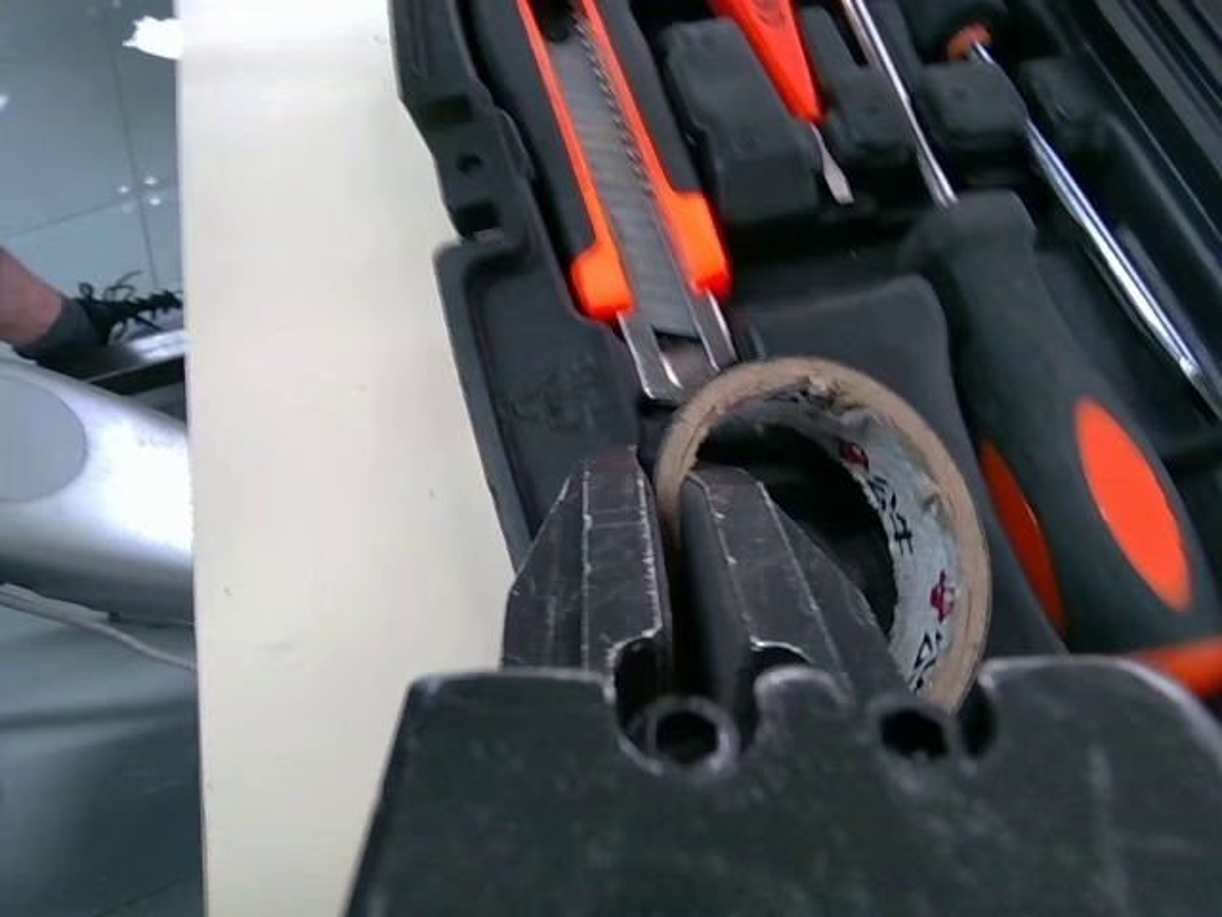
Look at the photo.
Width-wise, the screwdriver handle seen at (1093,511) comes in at 0.024m.
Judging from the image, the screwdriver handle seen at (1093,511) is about 0.080m long.
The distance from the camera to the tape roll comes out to 0.109m.
